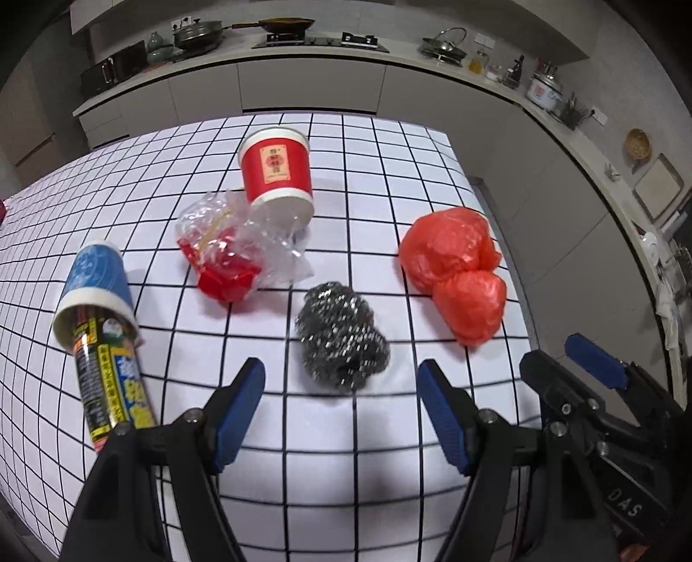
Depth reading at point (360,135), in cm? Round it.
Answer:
About 31 cm
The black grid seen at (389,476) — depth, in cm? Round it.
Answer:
About 14 cm
